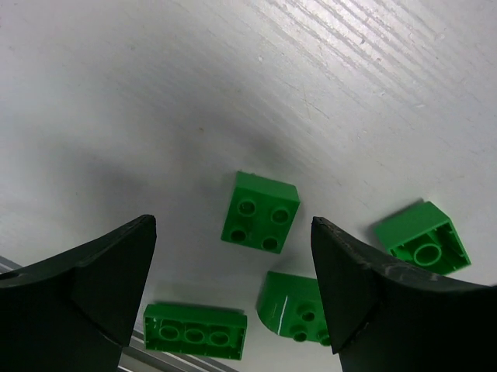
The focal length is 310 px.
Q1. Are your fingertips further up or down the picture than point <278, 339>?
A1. In the picture, the fingertips appear further up.

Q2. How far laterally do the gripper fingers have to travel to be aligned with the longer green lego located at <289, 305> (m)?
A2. Maybe 0.032 m to the right.

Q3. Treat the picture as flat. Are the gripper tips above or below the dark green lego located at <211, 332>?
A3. In the picture, the gripper tips are above the dark green lego located at <211, 332>.

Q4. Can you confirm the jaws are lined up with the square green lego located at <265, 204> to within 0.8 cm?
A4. No

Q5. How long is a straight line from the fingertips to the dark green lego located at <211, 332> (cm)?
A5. Around 8.6 cm to the dark green lego located at <211, 332>.

